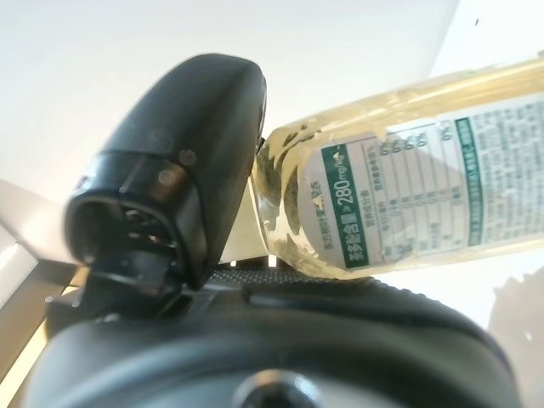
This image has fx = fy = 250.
Question: what is distance of the point at 302,109 to the camera
Answer: The depth is 12.7 inches.

Question: what depth is the point at 274,116 at
Answer: Around 13.1 inches.

Question: Let me check the distance from the point at 274,116 to the point at 302,109.
Answer: ~1.4 inches

